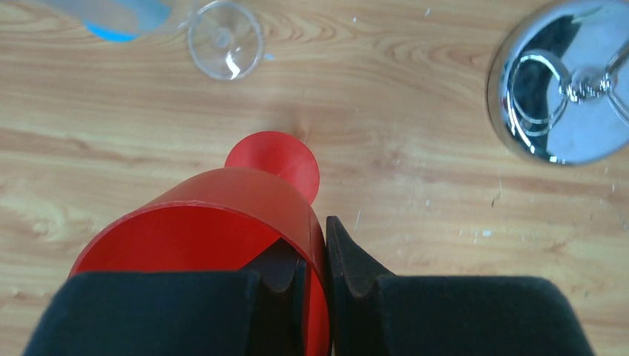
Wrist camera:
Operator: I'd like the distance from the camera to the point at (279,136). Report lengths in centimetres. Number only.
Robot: 23.8
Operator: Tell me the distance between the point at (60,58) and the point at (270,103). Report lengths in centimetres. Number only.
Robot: 19.5
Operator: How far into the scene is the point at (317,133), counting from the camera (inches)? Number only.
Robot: 11.8
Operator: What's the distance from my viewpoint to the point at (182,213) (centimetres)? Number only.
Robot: 12.5
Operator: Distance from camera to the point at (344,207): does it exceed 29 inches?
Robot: no
